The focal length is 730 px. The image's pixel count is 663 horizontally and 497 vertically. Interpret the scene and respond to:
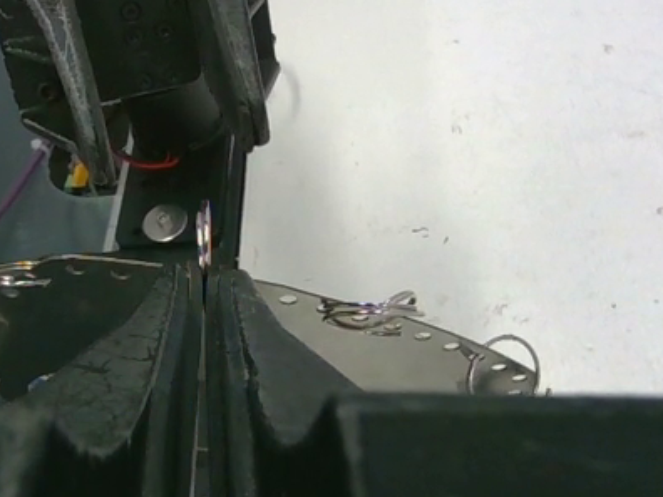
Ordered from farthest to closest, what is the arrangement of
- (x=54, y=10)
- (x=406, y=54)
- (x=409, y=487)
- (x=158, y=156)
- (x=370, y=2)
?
(x=370, y=2), (x=406, y=54), (x=158, y=156), (x=54, y=10), (x=409, y=487)

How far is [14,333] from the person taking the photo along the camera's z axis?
0.499 feet

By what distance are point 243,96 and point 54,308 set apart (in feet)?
0.211

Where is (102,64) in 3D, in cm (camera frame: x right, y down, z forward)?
(-7.2, -5.8, 21.8)

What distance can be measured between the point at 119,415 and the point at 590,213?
1.314 feet

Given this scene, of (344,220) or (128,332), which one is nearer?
(128,332)

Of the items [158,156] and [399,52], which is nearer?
[158,156]

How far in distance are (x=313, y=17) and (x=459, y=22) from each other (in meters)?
0.111

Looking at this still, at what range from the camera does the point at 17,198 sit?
49.5 centimetres

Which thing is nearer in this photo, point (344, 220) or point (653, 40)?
point (344, 220)

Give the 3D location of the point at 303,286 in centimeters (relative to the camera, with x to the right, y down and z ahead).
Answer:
(-1.7, 2.2, 42.7)

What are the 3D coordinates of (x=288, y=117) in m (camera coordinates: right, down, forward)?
(-0.031, -0.092, 0.509)

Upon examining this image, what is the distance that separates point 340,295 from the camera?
0.421 m

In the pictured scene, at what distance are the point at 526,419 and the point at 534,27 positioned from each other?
1.768 feet

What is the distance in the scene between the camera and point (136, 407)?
76 millimetres

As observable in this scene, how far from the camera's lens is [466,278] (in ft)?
1.373

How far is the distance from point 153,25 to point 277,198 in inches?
9.94

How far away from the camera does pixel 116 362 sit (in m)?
0.090

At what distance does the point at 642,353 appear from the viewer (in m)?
0.385

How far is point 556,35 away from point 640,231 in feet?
0.562

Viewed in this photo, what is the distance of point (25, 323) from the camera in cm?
15.2

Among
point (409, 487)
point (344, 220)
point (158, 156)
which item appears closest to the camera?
point (409, 487)

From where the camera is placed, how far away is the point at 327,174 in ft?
1.559
